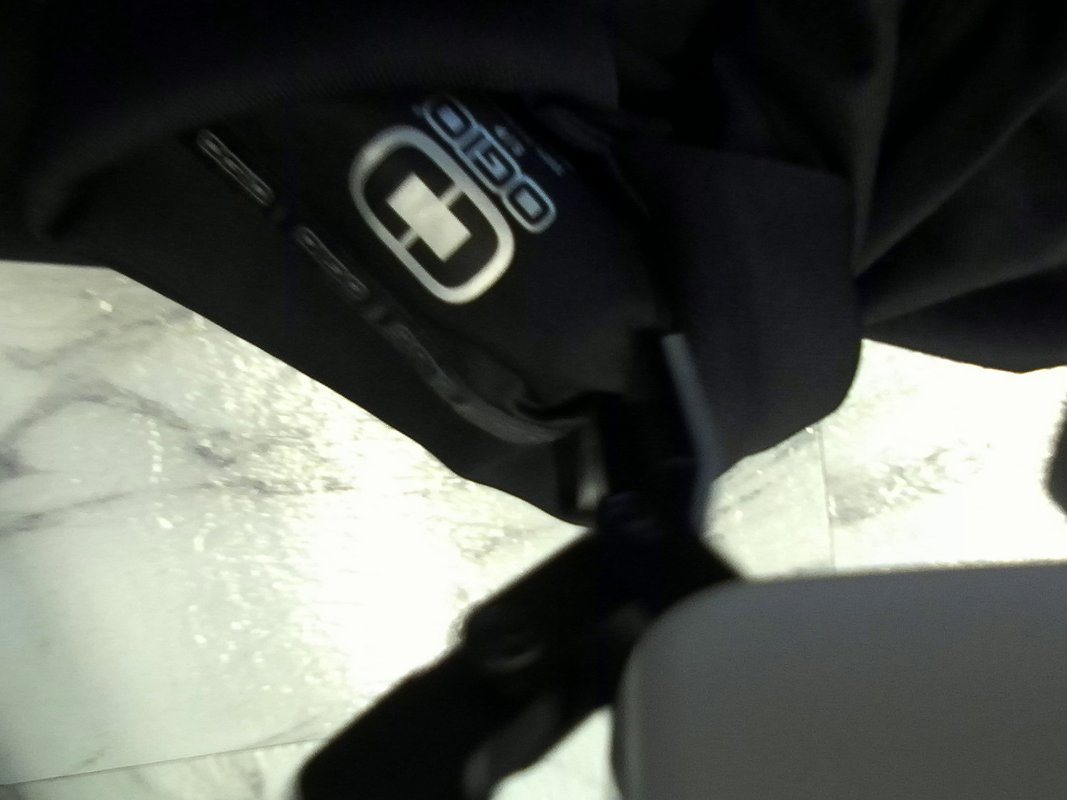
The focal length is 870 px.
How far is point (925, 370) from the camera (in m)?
0.244
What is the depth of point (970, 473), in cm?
25.7
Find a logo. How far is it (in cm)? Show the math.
Position in the image: (426, 207)
Opposite edges: (366, 146), (496, 282)
Size in pixels = sqrt((496 - 366)^2 + (282 - 146)^2) = 188 px
True size: about 3.9 cm
Distance from the camera = focal length * true size / size in pixels = 870 * 3.9 / 188 = 18.0 cm
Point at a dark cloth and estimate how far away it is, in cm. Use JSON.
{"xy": [957, 171], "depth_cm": 18.4}
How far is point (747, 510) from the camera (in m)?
0.265
